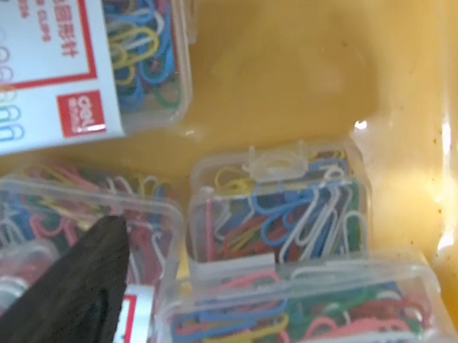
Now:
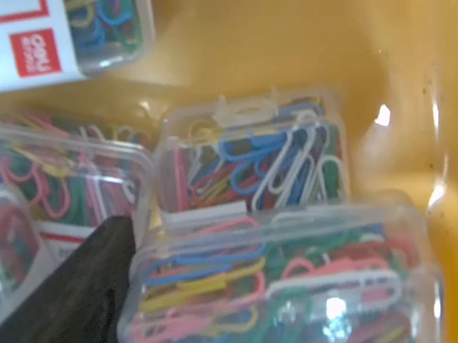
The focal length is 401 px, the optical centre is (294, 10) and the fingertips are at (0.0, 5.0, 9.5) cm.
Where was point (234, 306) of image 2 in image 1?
out of view
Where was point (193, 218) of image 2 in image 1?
[221, 269]
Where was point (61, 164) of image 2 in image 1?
[92, 218]
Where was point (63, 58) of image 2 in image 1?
[108, 118]
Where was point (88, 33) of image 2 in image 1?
[129, 92]
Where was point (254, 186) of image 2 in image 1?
[282, 238]
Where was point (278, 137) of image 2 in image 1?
[307, 192]
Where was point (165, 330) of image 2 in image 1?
out of view
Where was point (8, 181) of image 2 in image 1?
[39, 236]
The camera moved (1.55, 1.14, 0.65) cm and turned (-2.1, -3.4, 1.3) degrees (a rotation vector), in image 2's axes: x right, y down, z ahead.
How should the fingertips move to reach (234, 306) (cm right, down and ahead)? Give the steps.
In image 1: out of view, so can't triangulate
Depth by eye ~ 8.4 cm
Right of the camera ~ -1.3 cm
Down from the camera ~ 5.9 cm
From the fingertips = (right, down, depth) - fingertips = (-1.3, 5.9, 8.4) - (0.0, 5.0, 9.5) = (-1.3, 0.9, -1.1) cm
Between the fingers? yes
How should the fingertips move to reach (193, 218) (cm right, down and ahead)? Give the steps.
In image 1: (221, 269)
Lens distortion: small
Without the rotation = (221, 269) rotated by (2.1, 3.4, -1.3) degrees = (252, 248)
Parallax in x = 252 - 193 = 59 px
Pixels from centre = 252 - 294 = -42 px
Depth = (focal length * move right - pixels from centre * move ahead) / parallax = (401 * 1.55 - (-42) * 0.65) / 59 = (621.55 - (-27.3)) / 59 = 648.85 / 59 = 11.0 cm
Right of the camera ~ -2.8 cm
Down from the camera ~ 5.4 cm
From the fingertips = (right, down, depth) - fingertips = (-2.8, 5.4, 11.0) - (0.0, 5.0, 9.5) = (-2.8, 0.4, 1.5) cm
Between the fingers? maybe
